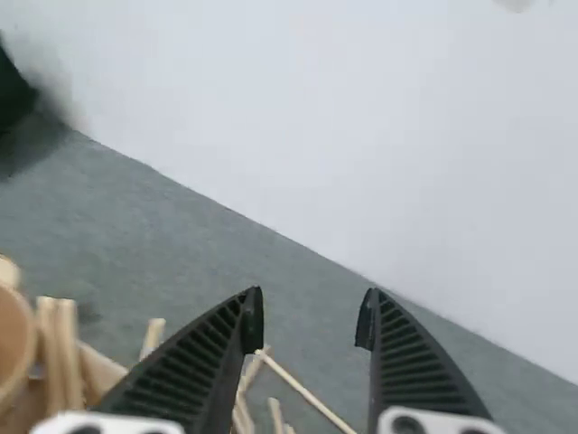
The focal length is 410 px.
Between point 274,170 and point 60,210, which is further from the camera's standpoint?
point 274,170

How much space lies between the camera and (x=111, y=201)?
0.489 meters

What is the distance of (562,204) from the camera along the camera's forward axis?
1.444 ft

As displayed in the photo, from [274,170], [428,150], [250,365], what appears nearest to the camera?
[250,365]

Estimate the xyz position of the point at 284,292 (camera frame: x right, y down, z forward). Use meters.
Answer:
(-0.013, 0.087, 0.474)

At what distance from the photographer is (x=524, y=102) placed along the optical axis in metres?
0.407

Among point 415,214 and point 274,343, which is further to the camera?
point 415,214

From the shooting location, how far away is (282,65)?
47.4cm

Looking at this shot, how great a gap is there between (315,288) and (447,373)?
41.2 centimetres

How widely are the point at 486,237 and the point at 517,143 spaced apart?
122mm

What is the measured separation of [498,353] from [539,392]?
0.057m

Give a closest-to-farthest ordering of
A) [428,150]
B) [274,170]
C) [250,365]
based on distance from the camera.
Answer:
[250,365] < [428,150] < [274,170]

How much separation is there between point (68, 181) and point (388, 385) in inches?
20.02

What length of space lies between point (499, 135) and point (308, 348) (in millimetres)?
302

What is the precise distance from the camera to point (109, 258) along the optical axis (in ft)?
1.405

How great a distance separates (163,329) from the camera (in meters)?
0.393

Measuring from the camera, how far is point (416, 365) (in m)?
0.090

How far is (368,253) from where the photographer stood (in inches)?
22.20

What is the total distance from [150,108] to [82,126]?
5.35 inches

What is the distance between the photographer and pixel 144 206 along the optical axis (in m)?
0.498

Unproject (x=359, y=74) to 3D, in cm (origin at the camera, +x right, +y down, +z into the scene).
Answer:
(7.0, -15.8, 45.2)

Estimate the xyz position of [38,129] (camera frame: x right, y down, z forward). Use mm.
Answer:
(-353, -120, 560)
